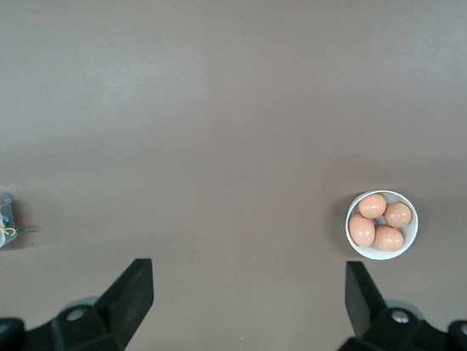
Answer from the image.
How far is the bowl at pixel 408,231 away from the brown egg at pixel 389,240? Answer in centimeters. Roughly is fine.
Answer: ~4 centimeters
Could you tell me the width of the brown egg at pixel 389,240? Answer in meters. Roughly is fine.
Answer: ~0.04 meters
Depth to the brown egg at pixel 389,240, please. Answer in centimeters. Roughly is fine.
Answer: ~53 centimeters
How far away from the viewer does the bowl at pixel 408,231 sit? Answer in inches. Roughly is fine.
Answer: ~21 inches
